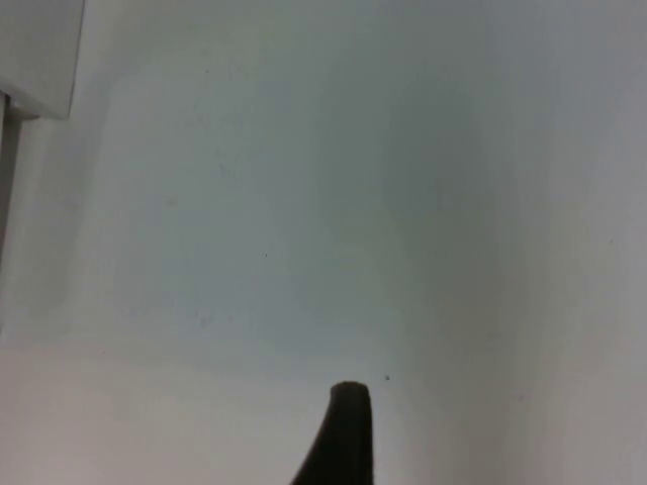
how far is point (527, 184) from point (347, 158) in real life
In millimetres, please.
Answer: 108 millimetres
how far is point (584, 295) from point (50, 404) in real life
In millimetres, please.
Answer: 321 millimetres
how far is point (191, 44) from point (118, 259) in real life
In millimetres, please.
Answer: 145 millimetres
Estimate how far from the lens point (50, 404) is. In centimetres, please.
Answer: 37.6 centimetres
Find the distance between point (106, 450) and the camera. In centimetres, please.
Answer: 36.9 centimetres
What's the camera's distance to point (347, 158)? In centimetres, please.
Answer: 37.8 centimetres
